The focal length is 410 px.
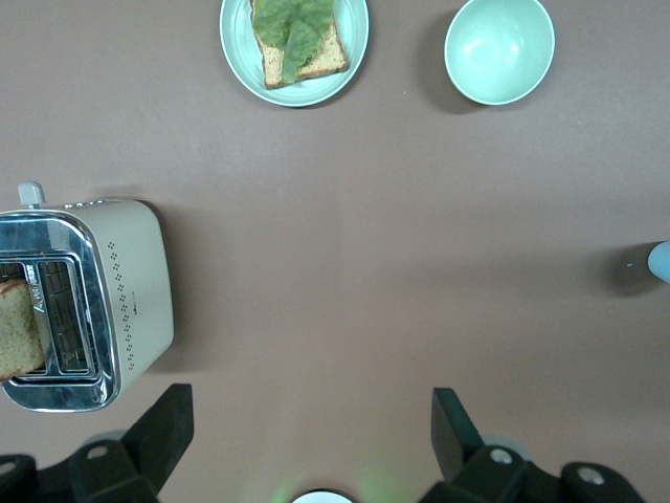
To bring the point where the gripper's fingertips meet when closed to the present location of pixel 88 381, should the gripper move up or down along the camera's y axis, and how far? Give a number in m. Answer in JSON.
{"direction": "down", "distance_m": 0.093}

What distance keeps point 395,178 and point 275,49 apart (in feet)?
0.786

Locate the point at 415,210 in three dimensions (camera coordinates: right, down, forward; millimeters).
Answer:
(114, -68, 603)

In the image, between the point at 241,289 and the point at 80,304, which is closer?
the point at 80,304

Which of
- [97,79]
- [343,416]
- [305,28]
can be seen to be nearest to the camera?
[305,28]

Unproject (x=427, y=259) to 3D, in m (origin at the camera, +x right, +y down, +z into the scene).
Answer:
(0.136, 0.005, 0.618)

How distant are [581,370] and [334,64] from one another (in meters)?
0.601

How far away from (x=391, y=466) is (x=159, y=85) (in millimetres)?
714

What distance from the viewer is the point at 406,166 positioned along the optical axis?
0.590m

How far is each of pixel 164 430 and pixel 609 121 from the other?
0.664 meters

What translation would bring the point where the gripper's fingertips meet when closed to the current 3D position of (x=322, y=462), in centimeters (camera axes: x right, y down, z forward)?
(-1.7, 29.8, 54.0)

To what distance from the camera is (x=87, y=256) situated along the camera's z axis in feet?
1.492

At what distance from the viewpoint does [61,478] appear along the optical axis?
10.1cm

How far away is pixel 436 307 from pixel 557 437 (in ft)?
1.023

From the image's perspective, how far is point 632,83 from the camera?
55.2 cm

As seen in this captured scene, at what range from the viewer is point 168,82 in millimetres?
579

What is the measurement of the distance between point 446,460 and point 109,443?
0.100 meters

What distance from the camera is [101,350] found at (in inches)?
19.03

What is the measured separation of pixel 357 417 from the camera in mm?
682

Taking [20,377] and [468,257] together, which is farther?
[468,257]

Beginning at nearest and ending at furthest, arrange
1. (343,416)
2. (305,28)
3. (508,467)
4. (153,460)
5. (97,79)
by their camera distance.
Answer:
(508,467), (153,460), (305,28), (97,79), (343,416)

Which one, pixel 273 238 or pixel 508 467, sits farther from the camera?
pixel 273 238

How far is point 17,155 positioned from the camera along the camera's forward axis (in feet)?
2.001

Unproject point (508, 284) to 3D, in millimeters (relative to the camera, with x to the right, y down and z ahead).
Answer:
(261, 44, 621)

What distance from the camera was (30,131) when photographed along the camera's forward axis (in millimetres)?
601

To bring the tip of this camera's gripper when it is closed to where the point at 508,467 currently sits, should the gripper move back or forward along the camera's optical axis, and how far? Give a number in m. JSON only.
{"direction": "back", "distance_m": 0.065}

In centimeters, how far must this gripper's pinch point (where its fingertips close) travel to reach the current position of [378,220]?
46.5
